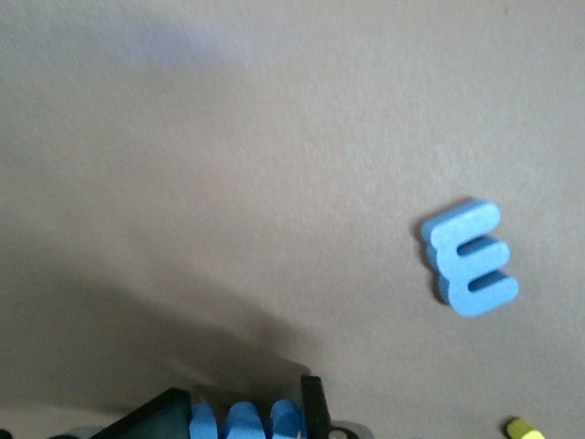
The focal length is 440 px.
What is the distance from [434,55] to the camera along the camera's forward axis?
5.39 inches

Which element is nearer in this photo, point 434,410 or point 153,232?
point 153,232

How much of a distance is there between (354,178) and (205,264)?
0.055m

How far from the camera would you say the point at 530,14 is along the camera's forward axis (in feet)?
0.455

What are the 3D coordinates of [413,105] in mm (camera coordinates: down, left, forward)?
(-35, -37, 139)

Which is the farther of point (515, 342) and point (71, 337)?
point (515, 342)

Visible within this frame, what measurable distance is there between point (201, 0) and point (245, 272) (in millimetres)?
80

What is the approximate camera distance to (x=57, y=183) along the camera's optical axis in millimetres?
127

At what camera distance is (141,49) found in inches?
4.85

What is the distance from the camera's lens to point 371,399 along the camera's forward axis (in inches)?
6.35

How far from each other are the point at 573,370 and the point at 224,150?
0.513 ft

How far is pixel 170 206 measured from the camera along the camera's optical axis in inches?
5.27

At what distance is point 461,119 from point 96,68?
0.359 ft

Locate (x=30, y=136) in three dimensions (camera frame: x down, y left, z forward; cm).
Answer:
(-2.4, 7.5, 12.3)

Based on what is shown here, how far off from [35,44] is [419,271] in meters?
0.135

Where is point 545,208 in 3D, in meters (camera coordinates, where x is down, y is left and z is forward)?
(-0.003, -0.086, 0.155)

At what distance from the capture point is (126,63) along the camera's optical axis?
123 millimetres

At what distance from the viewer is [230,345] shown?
147mm

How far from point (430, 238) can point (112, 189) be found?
10.0 cm

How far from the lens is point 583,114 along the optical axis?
0.488 ft

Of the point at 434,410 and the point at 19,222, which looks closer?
the point at 19,222
